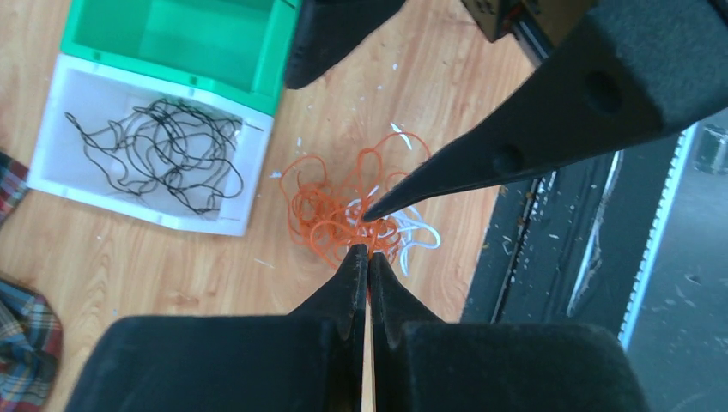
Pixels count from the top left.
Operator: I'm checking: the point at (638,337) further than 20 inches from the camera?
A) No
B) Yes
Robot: A
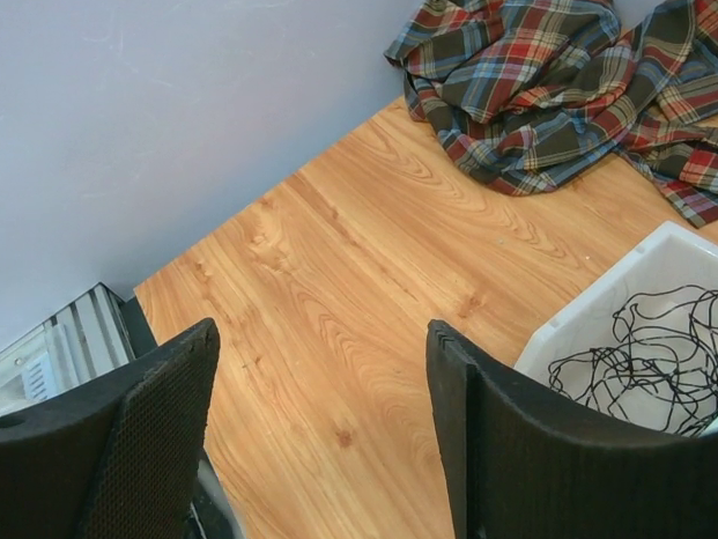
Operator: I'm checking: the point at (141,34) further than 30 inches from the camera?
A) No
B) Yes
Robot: A
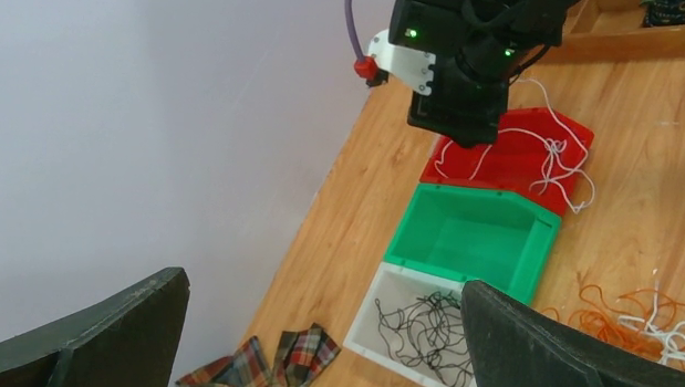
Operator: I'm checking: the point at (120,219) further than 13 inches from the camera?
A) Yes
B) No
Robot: A
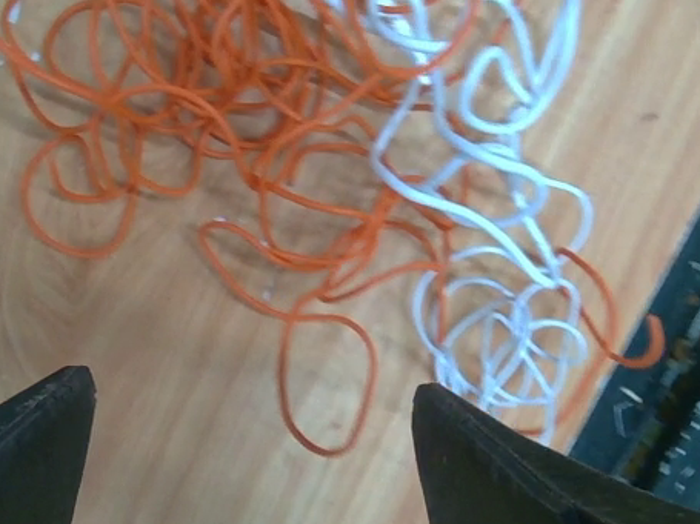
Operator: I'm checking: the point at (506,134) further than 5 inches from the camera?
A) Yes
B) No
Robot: A
